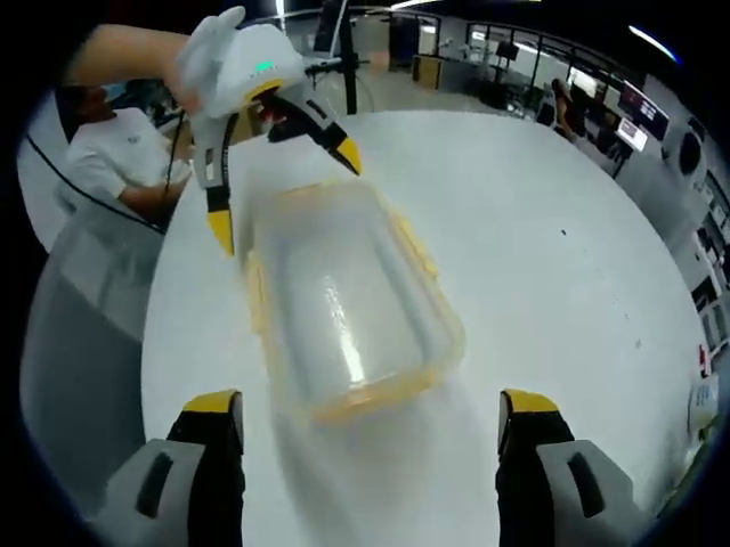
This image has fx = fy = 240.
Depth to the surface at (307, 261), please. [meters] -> Its depth is about 0.242 m.
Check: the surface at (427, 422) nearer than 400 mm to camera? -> yes
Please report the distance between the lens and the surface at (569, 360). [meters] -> Its depth is about 0.173 m.
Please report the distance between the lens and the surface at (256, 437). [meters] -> Somewhere near 0.148 m.
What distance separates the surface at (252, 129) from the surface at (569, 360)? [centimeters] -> Looks like 212.2 cm.
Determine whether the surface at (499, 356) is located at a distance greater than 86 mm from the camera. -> yes
